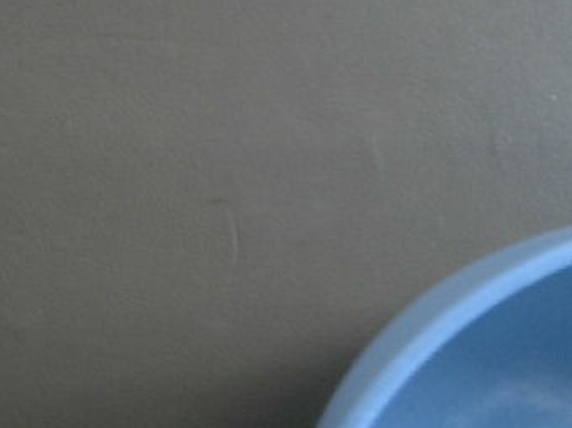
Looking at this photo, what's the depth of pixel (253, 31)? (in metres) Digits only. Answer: 0.16
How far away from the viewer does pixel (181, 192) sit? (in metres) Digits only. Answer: 0.16
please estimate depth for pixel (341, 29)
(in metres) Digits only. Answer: 0.16
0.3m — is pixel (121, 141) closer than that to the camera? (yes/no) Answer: Yes.
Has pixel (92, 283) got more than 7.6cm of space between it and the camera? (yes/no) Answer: Yes.
